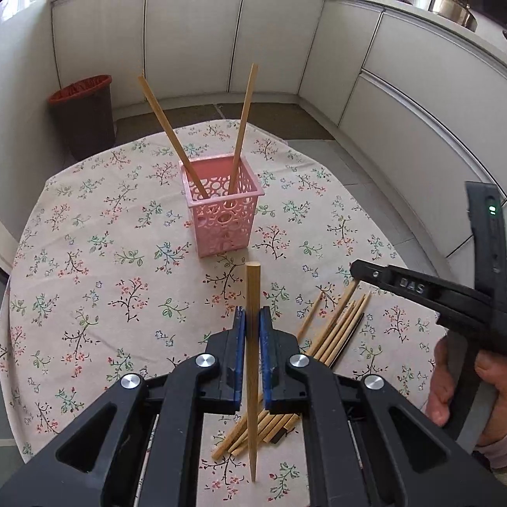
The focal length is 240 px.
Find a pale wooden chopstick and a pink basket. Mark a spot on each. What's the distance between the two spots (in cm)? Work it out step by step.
Pale wooden chopstick: at (203, 190), depth: about 25.8 cm
Pink basket: at (222, 218), depth: about 25.5 cm
Gap in the image plane: about 4.0 cm
Depth gap = 25.8 - 25.5 = 0.3 cm
Distance = sqrt(gap in the image plane^2 + depth gap^2) = sqrt(4.0^2 + 0.3^2) = 4.0 cm
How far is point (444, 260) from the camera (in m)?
0.66
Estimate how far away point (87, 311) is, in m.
0.24
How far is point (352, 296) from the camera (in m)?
0.31
